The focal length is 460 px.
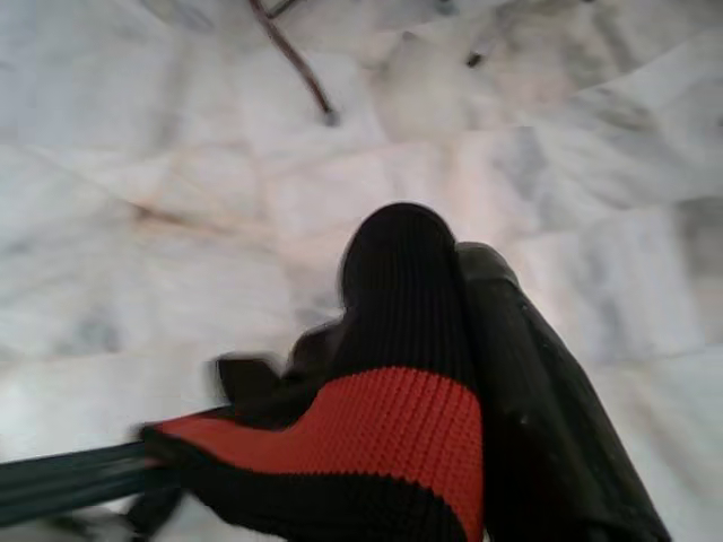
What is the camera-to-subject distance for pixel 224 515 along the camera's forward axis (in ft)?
0.25

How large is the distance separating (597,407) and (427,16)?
117.2cm

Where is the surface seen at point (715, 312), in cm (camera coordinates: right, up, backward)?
(68.8, -9.0, -87.6)

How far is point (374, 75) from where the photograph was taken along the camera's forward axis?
98.2 centimetres

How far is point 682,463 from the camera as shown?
797mm

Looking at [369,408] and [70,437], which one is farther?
[70,437]

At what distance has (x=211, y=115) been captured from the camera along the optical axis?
909 millimetres

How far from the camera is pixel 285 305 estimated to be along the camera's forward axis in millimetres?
816

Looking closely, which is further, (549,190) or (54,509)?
(549,190)

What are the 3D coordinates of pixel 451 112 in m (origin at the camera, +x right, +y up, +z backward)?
(0.194, 0.327, -0.968)

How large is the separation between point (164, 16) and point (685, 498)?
4.518 feet

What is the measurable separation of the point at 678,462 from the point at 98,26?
1409 millimetres

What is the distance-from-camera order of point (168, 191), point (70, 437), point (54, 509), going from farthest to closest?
point (168, 191) → point (70, 437) → point (54, 509)

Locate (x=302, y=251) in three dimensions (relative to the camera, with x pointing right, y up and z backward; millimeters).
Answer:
(-108, 27, -844)

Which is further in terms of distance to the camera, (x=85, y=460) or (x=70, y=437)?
(x=70, y=437)

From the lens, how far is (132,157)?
0.87 meters

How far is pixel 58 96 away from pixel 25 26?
0.616 feet

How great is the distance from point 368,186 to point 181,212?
1.176 feet

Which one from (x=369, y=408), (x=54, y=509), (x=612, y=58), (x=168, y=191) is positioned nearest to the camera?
(x=369, y=408)

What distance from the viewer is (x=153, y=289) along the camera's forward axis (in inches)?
32.16

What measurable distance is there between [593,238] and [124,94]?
0.98 metres

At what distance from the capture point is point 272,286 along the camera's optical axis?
0.82 meters

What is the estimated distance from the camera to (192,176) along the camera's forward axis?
0.87 meters
